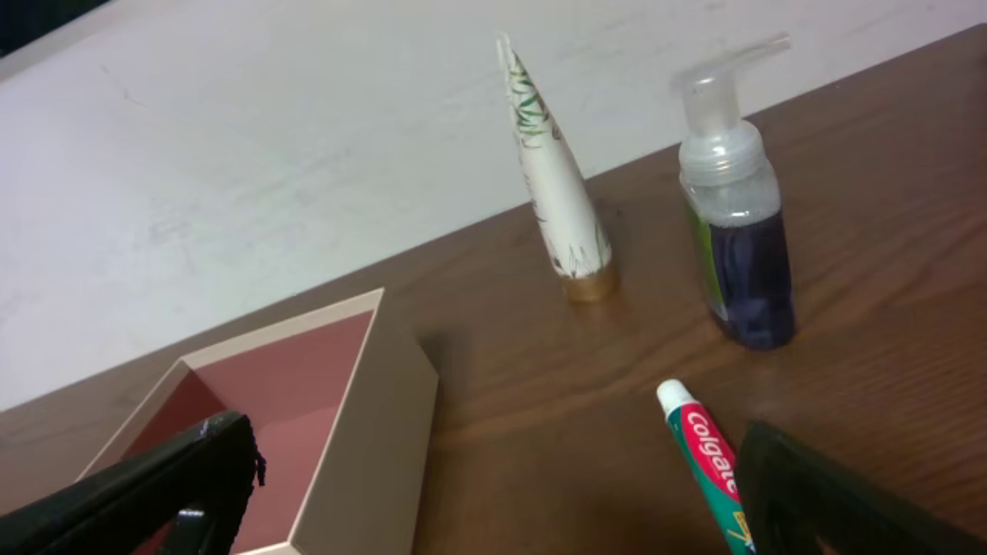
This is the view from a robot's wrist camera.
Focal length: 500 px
> How far should you strafe to line up with the toothpaste tube at pixel (710, 460), in cm?
right 10.4
> How much left-right adjustment before the fingers are lined up with the pump bottle, in cm?
right 13.0
> How far in front of the tool tip does the toothpaste tube at pixel (710, 460) sit along the gripper's axis, ignoring sideways offset, in cm? Digits only.
10.7
> What is the current distance between the fingertips and the white tube at pixel (551, 184), in cm? Digits only.
28.2
> Tool tip moves 25 cm along its heading. Still short of the pump bottle afterwards? Write 1 for yes and 0 for no.
0
